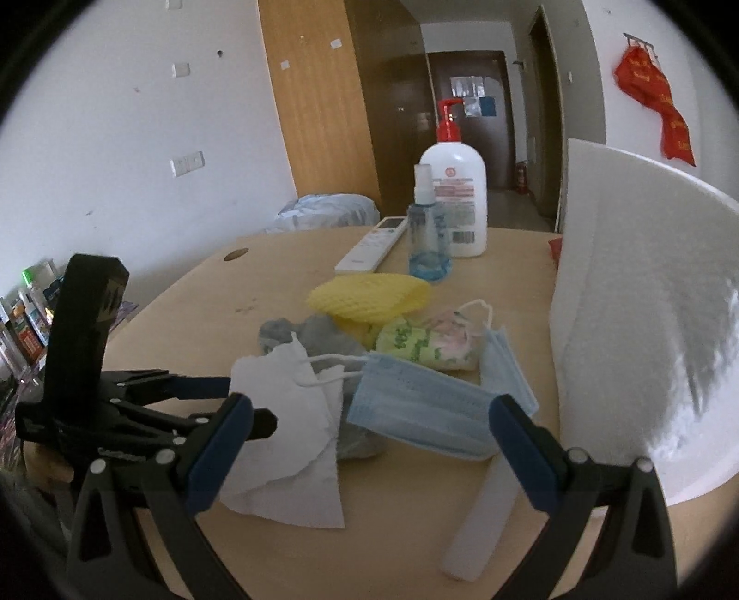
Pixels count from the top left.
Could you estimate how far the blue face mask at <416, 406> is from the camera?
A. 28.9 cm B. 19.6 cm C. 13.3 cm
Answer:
C
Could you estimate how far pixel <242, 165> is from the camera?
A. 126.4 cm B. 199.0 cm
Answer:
A
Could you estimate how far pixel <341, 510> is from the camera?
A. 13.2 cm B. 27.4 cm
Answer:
A
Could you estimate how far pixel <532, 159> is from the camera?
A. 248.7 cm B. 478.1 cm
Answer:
A
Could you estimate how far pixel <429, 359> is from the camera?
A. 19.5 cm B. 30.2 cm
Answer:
A
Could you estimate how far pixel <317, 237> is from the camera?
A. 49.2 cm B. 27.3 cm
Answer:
A
